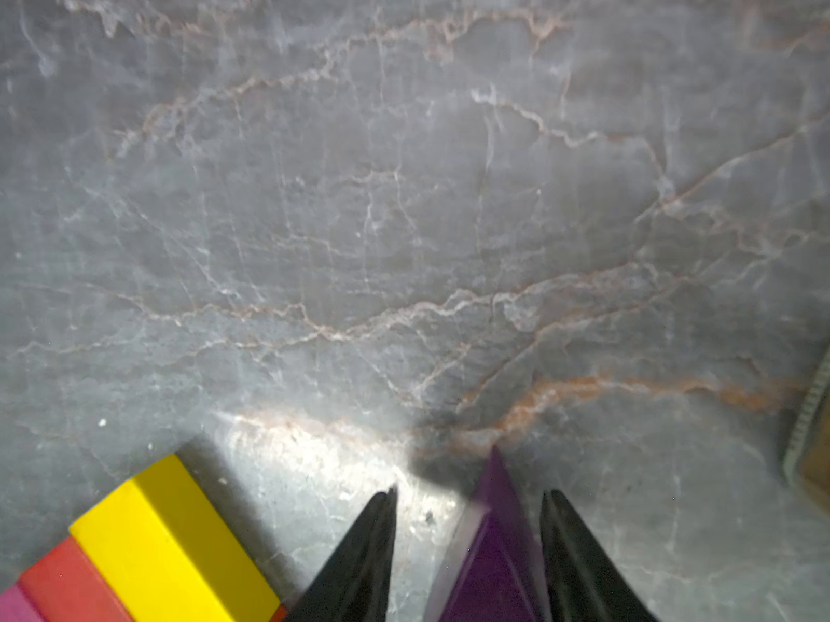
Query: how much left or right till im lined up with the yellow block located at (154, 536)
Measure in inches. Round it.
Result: My estimate is 4in left.
